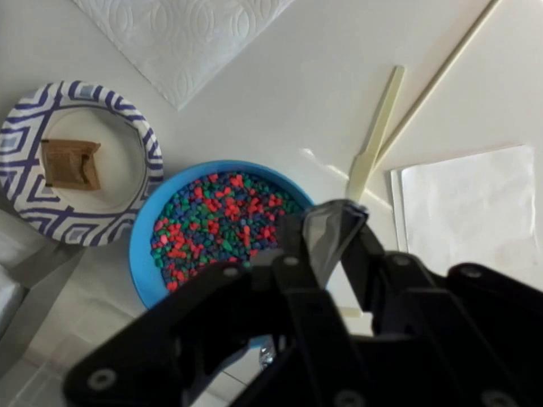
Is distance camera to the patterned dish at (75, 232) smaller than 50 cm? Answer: yes
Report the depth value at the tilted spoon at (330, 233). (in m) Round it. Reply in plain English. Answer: The z-distance from the camera to the tilted spoon at (330, 233) is 0.16 m.
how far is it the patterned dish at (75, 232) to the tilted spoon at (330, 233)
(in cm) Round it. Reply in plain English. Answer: distance from the patterned dish at (75, 232) to the tilted spoon at (330, 233) is roughly 30 cm
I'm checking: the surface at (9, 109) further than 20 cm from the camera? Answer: yes
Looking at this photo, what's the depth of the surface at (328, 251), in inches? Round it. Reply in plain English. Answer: From the lens, the surface at (328, 251) is about 6 in away.
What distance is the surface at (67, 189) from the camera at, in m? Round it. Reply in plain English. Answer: Seen from the camera, the surface at (67, 189) lies at a depth of 0.40 m.
